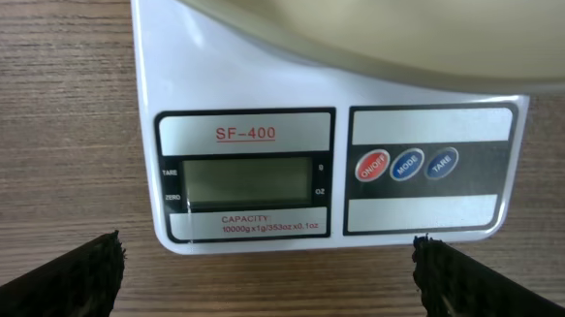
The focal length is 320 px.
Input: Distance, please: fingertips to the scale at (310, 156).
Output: 0.043 m.
